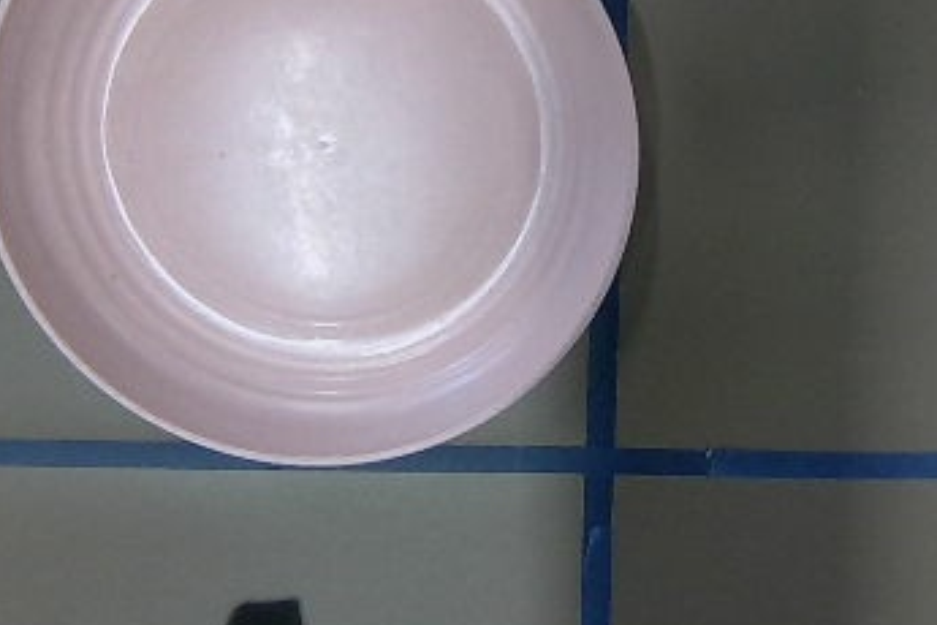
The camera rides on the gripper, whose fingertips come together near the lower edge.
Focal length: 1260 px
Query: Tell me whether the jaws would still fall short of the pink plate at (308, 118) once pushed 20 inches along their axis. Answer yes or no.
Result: No
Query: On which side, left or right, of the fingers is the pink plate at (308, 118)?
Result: Left
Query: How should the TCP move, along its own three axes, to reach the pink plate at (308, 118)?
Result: 4.1 inches left; 1.8 inches up; 10.0 inches forward
